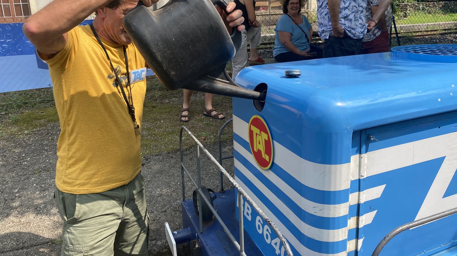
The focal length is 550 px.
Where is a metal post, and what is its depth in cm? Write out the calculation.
Position in the image: (199, 189)
Edges: (197, 144), (201, 232)
Size in pixels = sqrt((201 - 197)^2 + (232 - 144)^2) = 88 px
Actual size ≈ 37.6 cm
Distance = focal length * actual size / size in pixels = 550 * 37.6 / 88 = 235.0 cm
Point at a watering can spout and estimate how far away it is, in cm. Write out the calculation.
Position in the image: (224, 88)
Edges: (183, 86), (266, 96)
Size in pixels = sqrt((266 - 183)^2 + (96 - 86)^2) = 84 px
Actual size ≈ 27.2 cm
Distance = focal length * actual size / size in pixels = 550 * 27.2 / 84 = 178.1 cm
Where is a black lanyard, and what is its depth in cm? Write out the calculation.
Position in the image: (119, 80)
Edges: (91, 24), (139, 132)
Size in pixels = sqrt((139 - 91)^2 + (132 - 24)^2) = 118 px
Actual size ≈ 45.7 cm
Distance = focal length * actual size / size in pixels = 550 * 45.7 / 118 = 213.0 cm
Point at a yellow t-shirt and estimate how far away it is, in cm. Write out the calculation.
Position in the image: (95, 114)
Edges: (87, 25), (98, 191)
Size in pixels = sqrt((98 - 87)^2 + (191 - 25)^2) = 166 px
Actual size ≈ 62.0 cm
Distance = focal length * actual size / size in pixels = 550 * 62.0 / 166 = 205.4 cm
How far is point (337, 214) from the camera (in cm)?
179.4
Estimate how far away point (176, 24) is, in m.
1.670
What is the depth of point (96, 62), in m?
2.025
